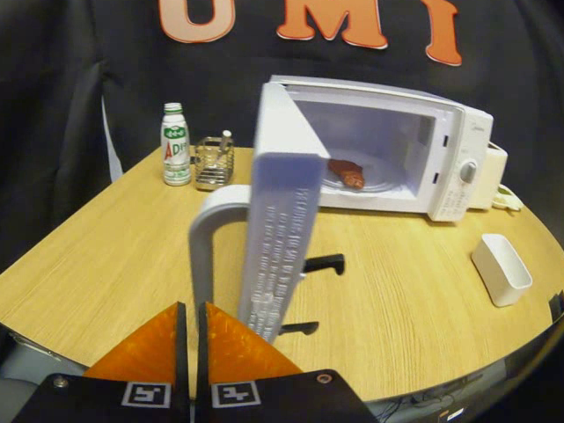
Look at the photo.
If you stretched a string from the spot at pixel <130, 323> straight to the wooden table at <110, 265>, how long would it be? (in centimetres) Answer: approx. 11.8 cm
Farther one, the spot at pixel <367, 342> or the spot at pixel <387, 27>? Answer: the spot at pixel <387, 27>
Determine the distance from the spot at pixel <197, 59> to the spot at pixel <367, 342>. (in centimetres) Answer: approx. 93.6 cm
